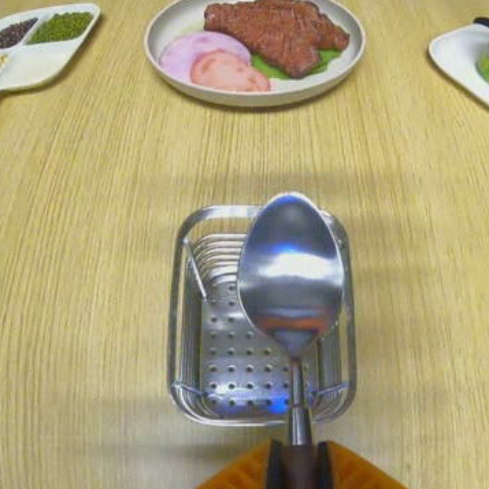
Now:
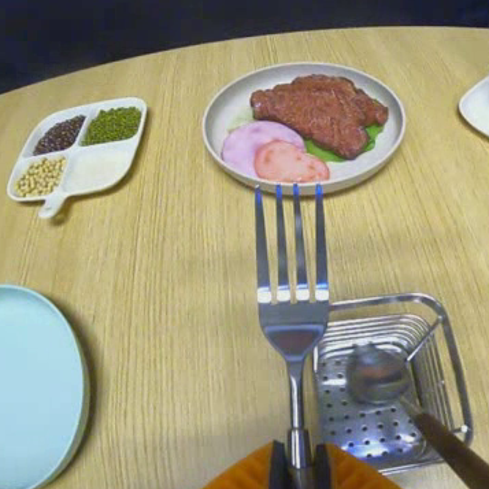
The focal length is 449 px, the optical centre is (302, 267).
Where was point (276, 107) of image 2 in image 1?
[229, 20]
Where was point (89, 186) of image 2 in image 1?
[22, 82]
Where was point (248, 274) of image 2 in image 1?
[159, 181]
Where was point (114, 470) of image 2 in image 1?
out of view
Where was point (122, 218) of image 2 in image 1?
[46, 114]
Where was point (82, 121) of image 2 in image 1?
[34, 23]
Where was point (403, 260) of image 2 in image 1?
[332, 190]
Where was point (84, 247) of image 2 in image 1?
[2, 141]
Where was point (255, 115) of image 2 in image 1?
[206, 26]
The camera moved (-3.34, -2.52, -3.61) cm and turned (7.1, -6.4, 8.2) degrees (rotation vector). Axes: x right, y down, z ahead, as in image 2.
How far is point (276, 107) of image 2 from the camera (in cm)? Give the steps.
In image 1: (229, 20)
Lens distortion: too large to triangulate
Estimated depth ≈ 44.9 cm
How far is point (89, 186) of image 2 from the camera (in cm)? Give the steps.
In image 1: (22, 82)
Lens distortion: too large to triangulate
Estimated depth ≈ 42.9 cm
